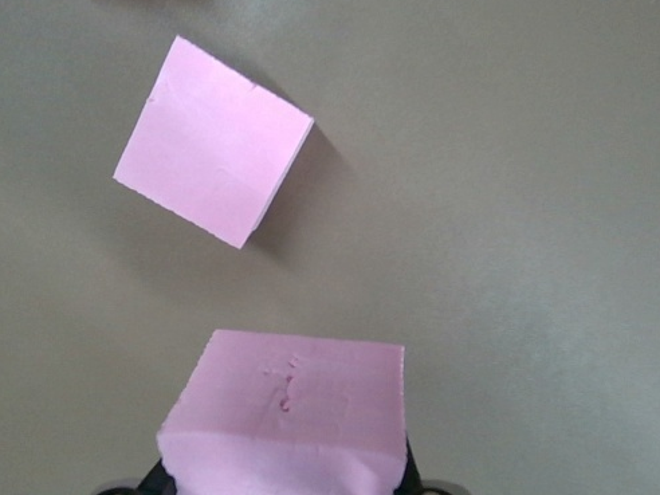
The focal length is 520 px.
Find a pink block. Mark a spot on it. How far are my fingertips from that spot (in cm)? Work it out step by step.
Where the fingertips would meet: pixel (292, 471), depth ~ 16.4 cm
Pink block: pixel (215, 142), depth ~ 20.7 cm
Forward = object depth - fingertip depth = 20.7 - 16.4 = 4.3 cm
Right of the fingertips ~ -3.3 cm
Down from the fingertips ~ -11.5 cm
Total distance = sqrt(forward**2 + right**2 + down**2) = sqrt(4.3**2 + (-3.3)**2 + (-11.5)**2) = 12.7 cm
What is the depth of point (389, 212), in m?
0.274
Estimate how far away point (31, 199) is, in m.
0.274
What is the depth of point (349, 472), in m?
0.123
